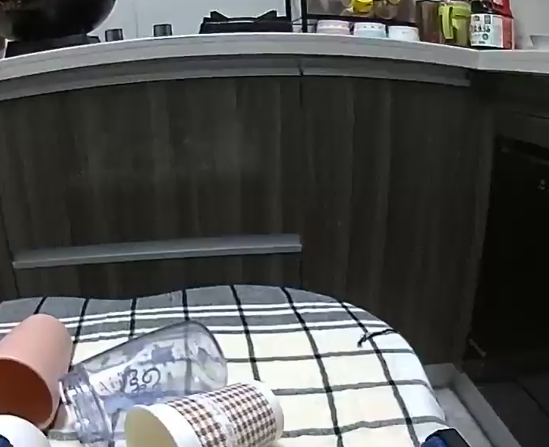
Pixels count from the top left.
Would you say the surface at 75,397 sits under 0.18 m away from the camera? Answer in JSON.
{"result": false}
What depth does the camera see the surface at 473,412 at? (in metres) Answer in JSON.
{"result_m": 1.025}
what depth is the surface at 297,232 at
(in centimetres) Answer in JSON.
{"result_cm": 96.3}
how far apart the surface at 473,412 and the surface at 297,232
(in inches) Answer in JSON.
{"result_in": 23.8}
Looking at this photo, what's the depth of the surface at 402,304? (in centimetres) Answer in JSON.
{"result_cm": 103.7}
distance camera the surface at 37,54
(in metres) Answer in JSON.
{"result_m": 0.763}
